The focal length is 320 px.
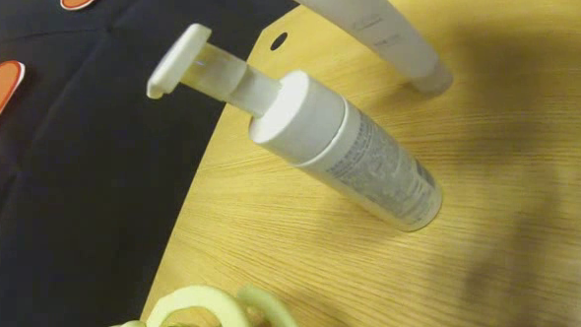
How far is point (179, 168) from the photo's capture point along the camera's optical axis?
60.6 centimetres

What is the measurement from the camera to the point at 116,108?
0.538 metres

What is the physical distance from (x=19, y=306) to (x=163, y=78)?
566mm

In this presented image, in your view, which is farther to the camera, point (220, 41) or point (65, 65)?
point (220, 41)

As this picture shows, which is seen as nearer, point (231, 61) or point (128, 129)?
point (231, 61)

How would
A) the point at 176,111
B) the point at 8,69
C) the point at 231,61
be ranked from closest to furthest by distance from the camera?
the point at 231,61
the point at 8,69
the point at 176,111

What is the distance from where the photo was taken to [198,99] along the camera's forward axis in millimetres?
654

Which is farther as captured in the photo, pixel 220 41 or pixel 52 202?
pixel 220 41

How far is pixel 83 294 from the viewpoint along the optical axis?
427mm

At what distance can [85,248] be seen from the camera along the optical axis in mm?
451

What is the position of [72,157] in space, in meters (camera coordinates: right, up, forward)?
(-0.381, 0.033, 0.467)

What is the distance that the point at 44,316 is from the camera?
1.199 ft

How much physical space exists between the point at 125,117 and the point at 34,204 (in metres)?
0.254

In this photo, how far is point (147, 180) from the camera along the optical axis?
0.556 m

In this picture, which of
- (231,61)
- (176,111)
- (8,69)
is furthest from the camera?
(176,111)

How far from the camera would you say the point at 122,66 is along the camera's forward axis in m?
0.520

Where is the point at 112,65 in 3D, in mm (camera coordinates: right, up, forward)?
(-316, 232, 509)

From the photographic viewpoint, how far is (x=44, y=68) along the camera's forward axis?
0.439 meters

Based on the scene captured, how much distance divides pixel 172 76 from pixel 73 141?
1.653ft

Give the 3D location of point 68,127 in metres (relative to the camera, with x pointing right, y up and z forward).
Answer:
(-0.391, 0.098, 0.471)

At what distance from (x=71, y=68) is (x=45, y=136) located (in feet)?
0.516

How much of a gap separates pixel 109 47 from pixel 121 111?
0.496ft

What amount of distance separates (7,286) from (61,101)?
40.1cm
